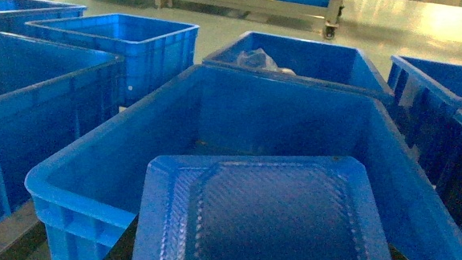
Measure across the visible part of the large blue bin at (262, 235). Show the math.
Real size ~ 5.0 cm
Edges: (136, 235), (384, 235)
Size in the image = 384 - 136 = 248 px
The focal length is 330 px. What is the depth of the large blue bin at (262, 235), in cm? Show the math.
Depth = focal length * real size / size in the image = 330 * 5.0 / 248 = 6.7 cm
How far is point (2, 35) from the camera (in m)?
0.67
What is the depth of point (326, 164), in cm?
7.3
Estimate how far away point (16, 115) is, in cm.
39.4
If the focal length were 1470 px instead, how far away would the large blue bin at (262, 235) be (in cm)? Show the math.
Depth = focal length * real size / size in the image = 1470 * 5.0 / 248 = 29.6 cm
